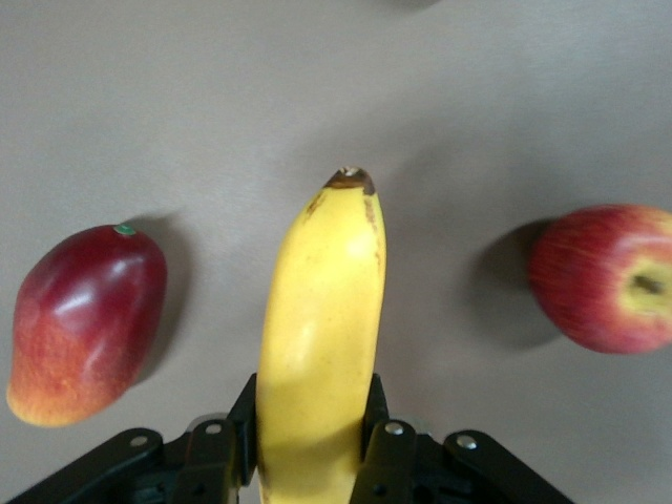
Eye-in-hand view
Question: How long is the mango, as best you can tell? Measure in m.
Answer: 0.109 m.

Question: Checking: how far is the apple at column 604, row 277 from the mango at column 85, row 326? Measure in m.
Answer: Somewhere around 0.242 m.

